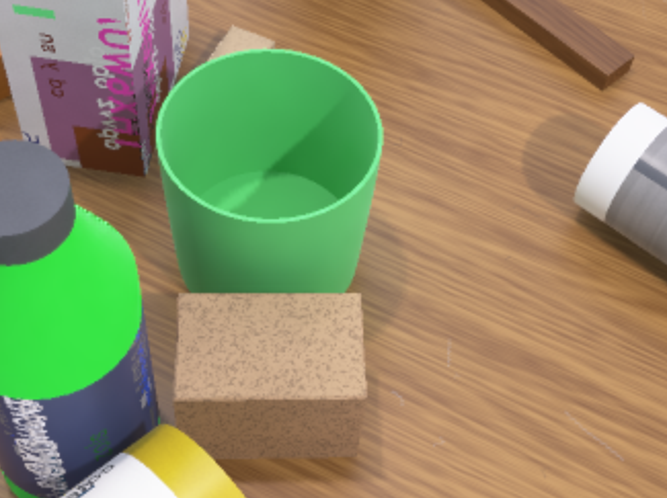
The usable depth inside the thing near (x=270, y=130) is 7 cm.
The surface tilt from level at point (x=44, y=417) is 90 deg.
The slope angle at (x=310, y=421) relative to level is 90 deg.
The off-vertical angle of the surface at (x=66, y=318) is 27 deg.
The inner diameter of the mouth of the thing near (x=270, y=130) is 8 cm.
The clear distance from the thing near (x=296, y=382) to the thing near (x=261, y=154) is 1 cm.
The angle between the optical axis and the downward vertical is 34 deg.
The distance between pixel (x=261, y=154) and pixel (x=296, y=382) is 12 cm.
